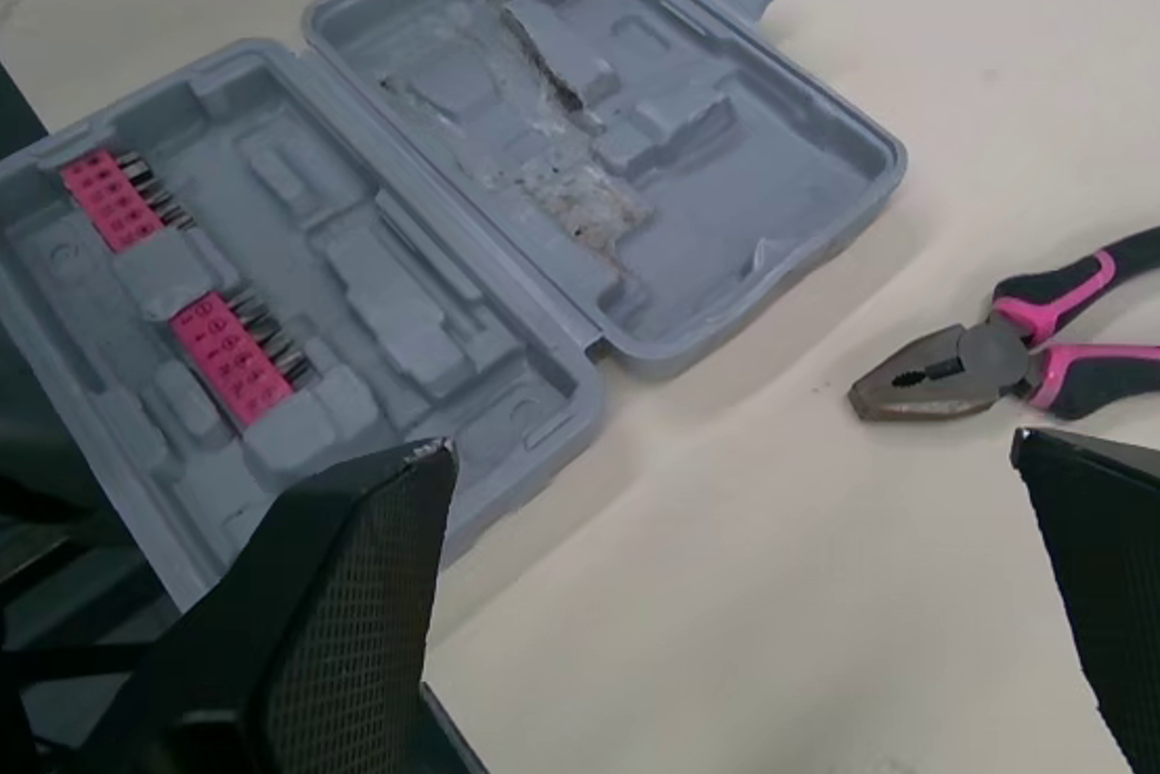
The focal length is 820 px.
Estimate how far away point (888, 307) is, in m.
0.263
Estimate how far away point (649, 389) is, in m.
0.248
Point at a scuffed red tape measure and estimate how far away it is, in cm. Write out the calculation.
Position in the image: (235, 363)
Edge pixels: (206, 376), (252, 340)
Size in pixels = sqrt((252 - 206)**2 + (376 - 340)**2) = 58 px
Physical size ~ 1.6 cm
Depth = focal length * physical size / size in pixels = 820 * 1.6 / 58 = 22.6 cm
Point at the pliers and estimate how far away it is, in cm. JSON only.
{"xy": [949, 374], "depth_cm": 23.8}
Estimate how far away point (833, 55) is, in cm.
31.9
